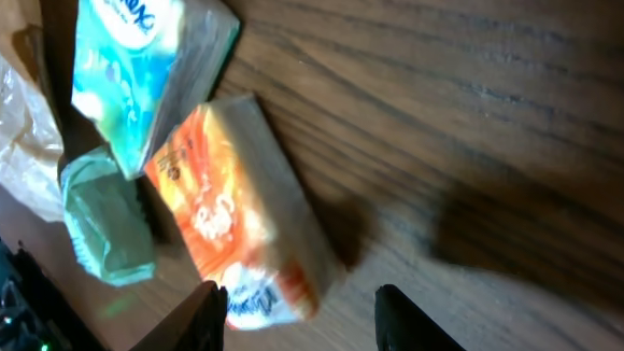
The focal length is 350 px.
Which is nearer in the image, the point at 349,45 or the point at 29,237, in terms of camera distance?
the point at 349,45

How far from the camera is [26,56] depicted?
0.164 meters

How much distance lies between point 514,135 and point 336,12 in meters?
0.056

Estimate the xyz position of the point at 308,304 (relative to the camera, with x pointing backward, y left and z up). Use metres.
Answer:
(-0.104, 0.001, -0.038)

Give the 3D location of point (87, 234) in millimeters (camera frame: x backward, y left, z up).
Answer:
(-163, 106, -28)

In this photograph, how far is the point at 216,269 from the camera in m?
0.125

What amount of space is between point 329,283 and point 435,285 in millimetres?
32

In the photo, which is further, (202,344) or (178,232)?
(178,232)

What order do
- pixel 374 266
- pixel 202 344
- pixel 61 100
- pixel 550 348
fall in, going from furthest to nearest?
pixel 61 100
pixel 374 266
pixel 550 348
pixel 202 344

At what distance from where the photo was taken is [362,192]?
0.111 metres

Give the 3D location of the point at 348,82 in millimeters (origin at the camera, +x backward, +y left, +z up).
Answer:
(-102, -10, 27)

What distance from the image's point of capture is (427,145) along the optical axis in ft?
0.309

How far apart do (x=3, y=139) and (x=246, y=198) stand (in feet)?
0.535

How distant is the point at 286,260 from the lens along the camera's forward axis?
0.342 ft

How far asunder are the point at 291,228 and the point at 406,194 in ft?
0.118

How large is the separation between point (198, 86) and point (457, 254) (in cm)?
10.1

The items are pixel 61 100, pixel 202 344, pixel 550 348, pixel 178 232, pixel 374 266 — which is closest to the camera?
pixel 202 344

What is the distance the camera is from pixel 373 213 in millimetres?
111

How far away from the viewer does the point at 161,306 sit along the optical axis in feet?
0.773

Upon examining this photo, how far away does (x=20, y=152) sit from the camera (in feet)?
0.590

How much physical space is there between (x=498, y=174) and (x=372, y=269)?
0.052m

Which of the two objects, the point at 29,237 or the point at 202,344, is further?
the point at 29,237

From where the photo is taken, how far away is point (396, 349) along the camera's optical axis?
79 mm
